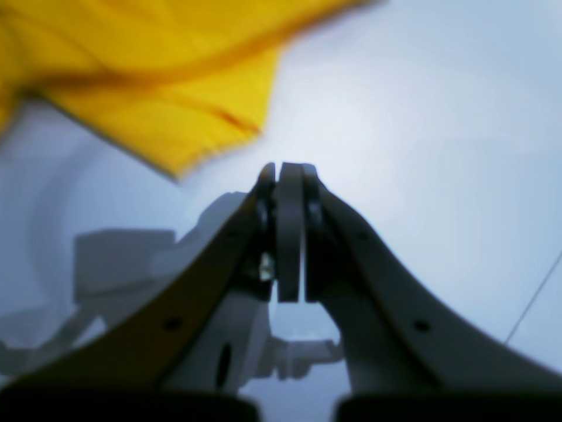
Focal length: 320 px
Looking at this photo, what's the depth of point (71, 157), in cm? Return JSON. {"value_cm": 16.8}
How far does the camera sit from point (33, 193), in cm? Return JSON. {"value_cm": 16.6}
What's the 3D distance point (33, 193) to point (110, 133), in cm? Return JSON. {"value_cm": 4.8}
